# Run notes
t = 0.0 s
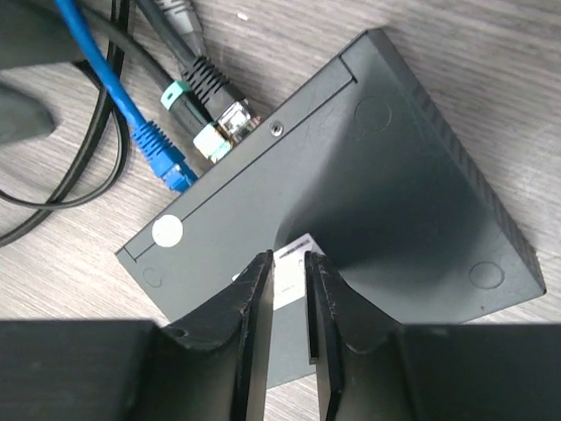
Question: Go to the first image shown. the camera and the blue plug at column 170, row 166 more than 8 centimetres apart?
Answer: Yep

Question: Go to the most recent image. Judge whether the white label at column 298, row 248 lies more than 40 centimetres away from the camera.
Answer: Nope

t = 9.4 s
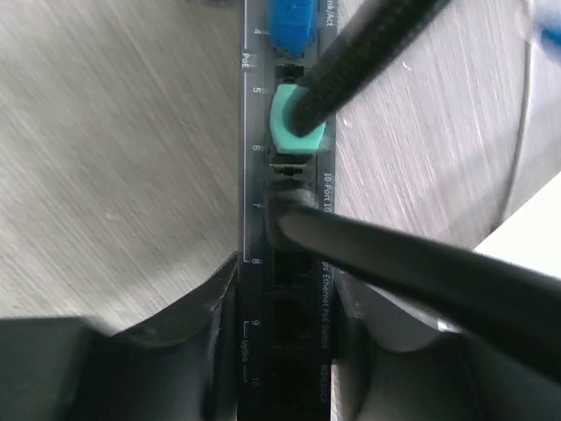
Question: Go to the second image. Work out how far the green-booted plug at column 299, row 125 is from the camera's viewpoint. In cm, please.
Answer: About 9.3 centimetres

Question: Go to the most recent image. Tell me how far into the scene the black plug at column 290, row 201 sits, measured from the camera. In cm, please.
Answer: About 8.8 centimetres

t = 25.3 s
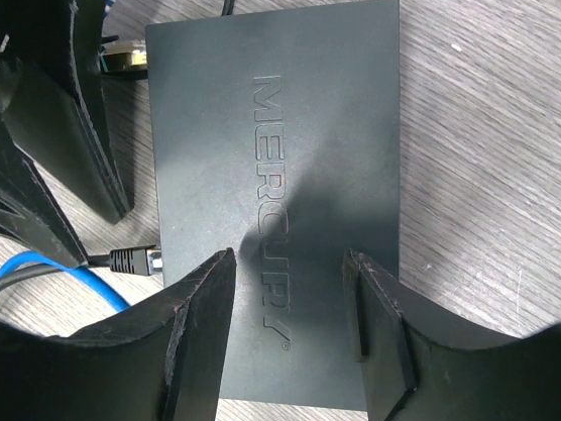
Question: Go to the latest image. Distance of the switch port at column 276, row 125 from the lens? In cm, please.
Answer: About 15.2 centimetres

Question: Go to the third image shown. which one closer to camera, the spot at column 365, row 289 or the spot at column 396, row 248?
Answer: The spot at column 365, row 289

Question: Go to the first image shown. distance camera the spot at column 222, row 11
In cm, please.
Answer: About 15.3 centimetres

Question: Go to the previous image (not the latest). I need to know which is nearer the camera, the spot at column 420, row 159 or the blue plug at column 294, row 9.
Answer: The blue plug at column 294, row 9

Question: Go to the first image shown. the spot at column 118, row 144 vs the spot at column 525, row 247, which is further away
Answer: The spot at column 118, row 144

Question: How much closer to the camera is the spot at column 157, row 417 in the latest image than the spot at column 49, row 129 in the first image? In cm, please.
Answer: 7.1 centimetres

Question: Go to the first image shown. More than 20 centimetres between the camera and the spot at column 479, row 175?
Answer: Nope

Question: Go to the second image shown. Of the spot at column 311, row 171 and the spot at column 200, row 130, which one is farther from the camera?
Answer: The spot at column 200, row 130

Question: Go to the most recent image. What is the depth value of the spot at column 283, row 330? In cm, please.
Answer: About 16.1 centimetres

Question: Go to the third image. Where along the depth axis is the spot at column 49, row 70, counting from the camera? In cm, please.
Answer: About 14.9 centimetres

